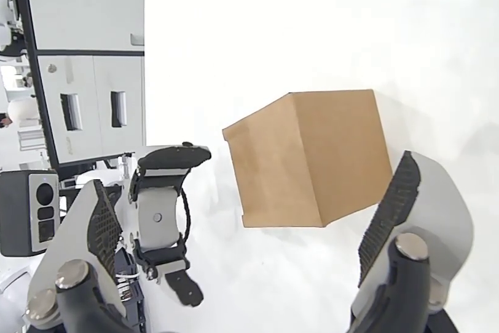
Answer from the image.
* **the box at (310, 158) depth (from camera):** 168 mm.
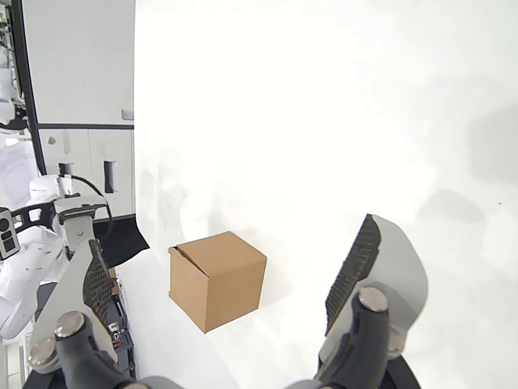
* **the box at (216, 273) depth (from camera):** 273 mm.
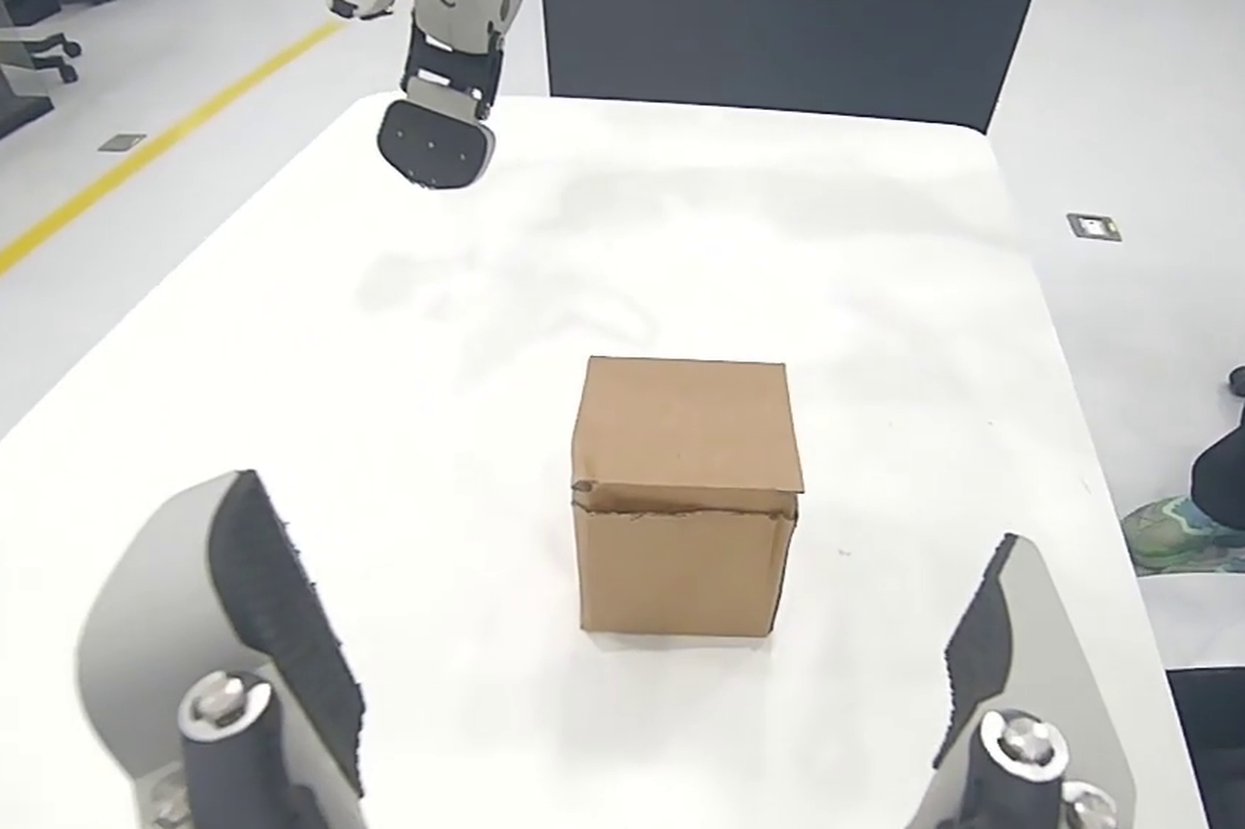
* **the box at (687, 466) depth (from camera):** 239 mm.
